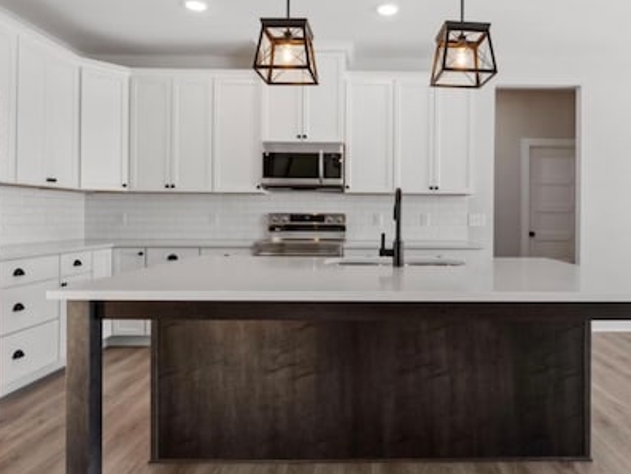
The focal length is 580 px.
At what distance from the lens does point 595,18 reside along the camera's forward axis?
13.5 ft

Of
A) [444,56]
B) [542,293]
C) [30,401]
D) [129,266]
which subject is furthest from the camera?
[129,266]

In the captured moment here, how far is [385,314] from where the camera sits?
5.83ft

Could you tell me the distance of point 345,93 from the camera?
16.1 feet

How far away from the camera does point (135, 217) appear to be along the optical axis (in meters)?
5.47

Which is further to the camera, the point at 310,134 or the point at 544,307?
the point at 310,134

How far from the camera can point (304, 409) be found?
256cm

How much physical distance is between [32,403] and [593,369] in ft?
11.7

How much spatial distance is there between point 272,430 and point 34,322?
6.69 ft

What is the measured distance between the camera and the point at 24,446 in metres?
2.93

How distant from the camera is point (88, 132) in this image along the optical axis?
16.1 ft

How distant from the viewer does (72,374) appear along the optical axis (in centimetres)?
187

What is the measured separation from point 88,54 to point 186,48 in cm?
96

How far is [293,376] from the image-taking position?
2.54 m

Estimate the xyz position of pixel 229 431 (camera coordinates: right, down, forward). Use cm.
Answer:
(-36, 84, 260)

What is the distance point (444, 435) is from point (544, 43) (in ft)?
12.1

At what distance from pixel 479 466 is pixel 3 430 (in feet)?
7.72

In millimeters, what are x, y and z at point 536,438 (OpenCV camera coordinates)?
(966, 878, 2494)

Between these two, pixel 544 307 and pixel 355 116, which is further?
pixel 355 116

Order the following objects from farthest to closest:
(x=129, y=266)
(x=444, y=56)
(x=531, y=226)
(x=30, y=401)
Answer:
(x=531, y=226) > (x=129, y=266) > (x=30, y=401) > (x=444, y=56)

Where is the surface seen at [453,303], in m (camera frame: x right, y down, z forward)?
(0.42, 0.20, 1.76)

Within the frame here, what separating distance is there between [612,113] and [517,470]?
4.04 meters

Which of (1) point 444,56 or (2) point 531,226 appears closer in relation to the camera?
(1) point 444,56
